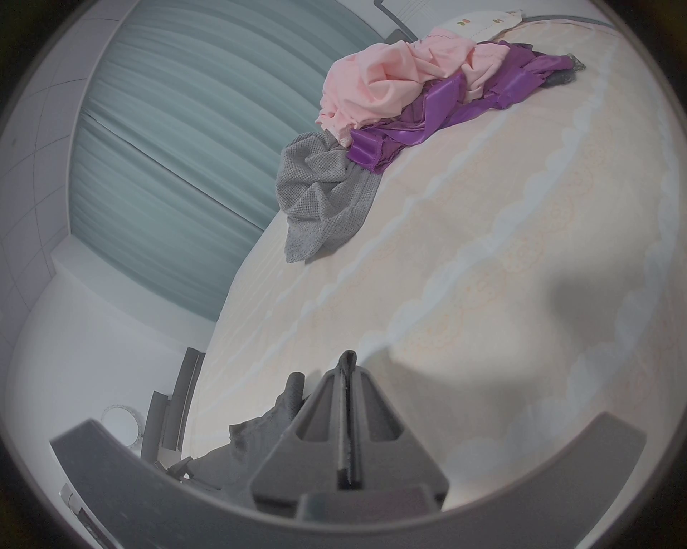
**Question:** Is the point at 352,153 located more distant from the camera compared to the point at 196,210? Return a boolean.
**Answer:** False

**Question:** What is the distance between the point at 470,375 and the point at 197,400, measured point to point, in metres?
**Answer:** 0.850 m

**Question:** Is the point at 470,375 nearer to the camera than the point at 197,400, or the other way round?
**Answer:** The point at 470,375

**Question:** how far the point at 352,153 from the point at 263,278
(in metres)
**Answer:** 0.326 m

